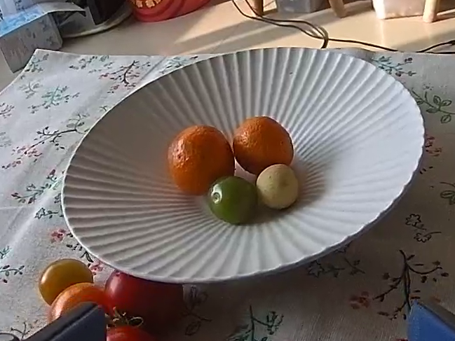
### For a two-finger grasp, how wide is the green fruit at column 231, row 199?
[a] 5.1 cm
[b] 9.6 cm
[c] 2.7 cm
c

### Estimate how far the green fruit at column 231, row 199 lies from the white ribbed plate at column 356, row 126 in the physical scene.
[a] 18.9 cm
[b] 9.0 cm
b

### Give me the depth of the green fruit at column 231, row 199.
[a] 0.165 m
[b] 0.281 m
b

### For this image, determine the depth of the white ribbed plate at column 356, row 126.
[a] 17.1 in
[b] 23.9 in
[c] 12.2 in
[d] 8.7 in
c

